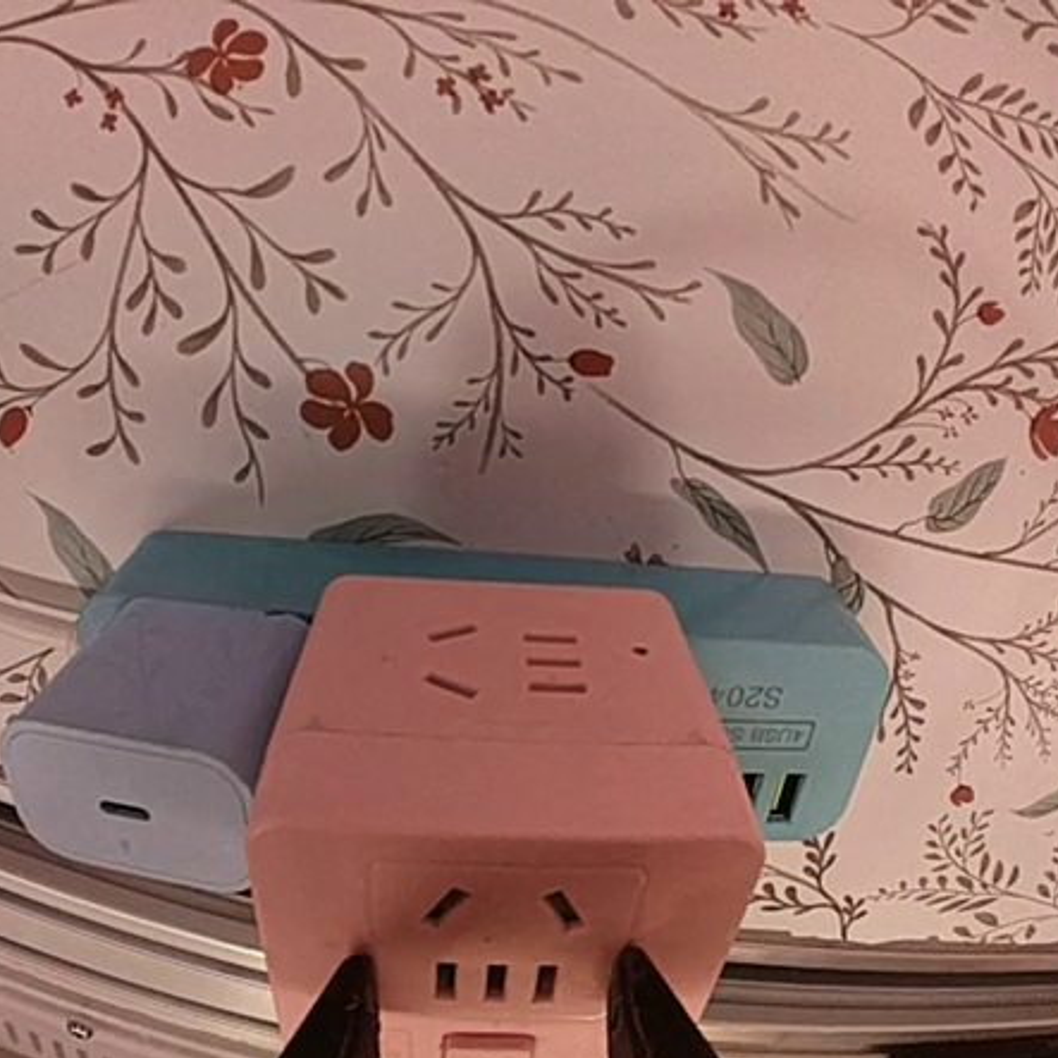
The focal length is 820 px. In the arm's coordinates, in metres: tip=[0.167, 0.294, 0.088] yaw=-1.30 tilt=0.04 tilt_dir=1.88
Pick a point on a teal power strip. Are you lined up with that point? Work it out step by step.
Teal power strip: pixel (794, 669)
Spot straight below the gripper: (490, 987)
Offset right in the picture ≈ 0.054 m
Offset up in the picture ≈ 0.009 m
Picture right, in the arm's axes = (cos(yaw), sin(yaw)) = (cos(-1.30), sin(-1.30)) = (0.267, -0.964)
Picture up, in the arm's axes = (-sin(yaw), cos(yaw)) = (0.964, 0.267)
Move = offset right × picture right + offset up × picture up = 0.054 × (0.267, -0.964) + 0.009 × (0.964, 0.267) = (0.023, -0.050) m
Target = tip + move = (0.167, 0.294) + (0.023, -0.050) = (0.190, 0.244) m
Distance to move = √(0.023² + (-0.050)²) = 0.055 m
Lined up (within 0.02 m)? 0.055 ≥ 0.02, so no
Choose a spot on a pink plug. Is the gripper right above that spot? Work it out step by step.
Pink plug: pixel (502, 798)
Spot straight below the gripper: (490, 987)
Offset right in the picture ≈ 0.001 m
Offset up in the picture ≈ 0.028 m
Picture right, in the arm's axes = (cos(yaw), sin(yaw)) = (cos(-1.30), sin(-1.30)) = (0.267, -0.964)
Picture up, in the arm's axes = (-sin(yaw), cos(yaw)) = (0.964, 0.267)
Move = offset right × picture right + offset up × picture up = 0.001 × (0.267, -0.964) + 0.028 × (0.964, 0.267) = (0.027, 0.007) m
Target = tip + move = (0.167, 0.294) + (0.027, 0.007) = (0.194, 0.301) m
Distance to move = √(0.027² + 0.007²) = 0.028 m
Lined up (within 0.02 m)? 0.028 ≥ 0.02, so no
